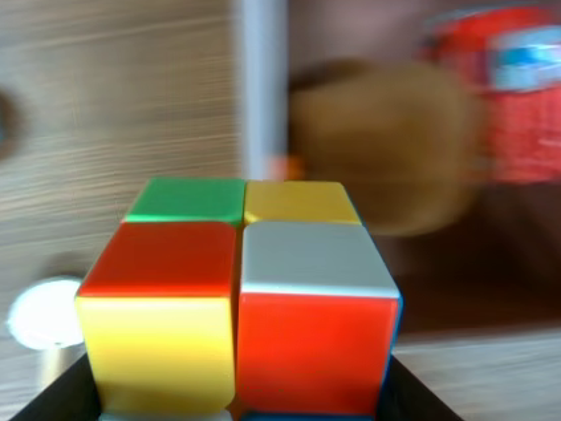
(1) Is the two-by-two puzzle cube @ [242, 304] in front of the plush @ [387, 140], as seen from the camera? Reply YES or NO.
Solution: YES
(2) depth of pixel [269, 345]
Solution: approx. 6.9 centimeters
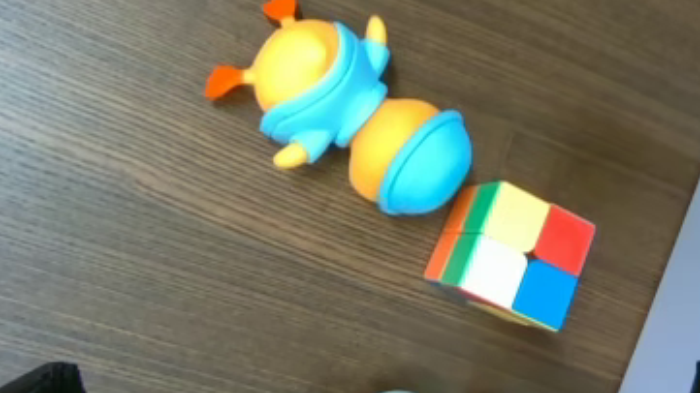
(3) Is pixel [12, 221] in front of pixel [580, 204], as seen from the camera? Reply YES or NO.
Solution: YES
(4) depth of the colour cube @ [510, 252]
Solution: approx. 26.1 centimeters
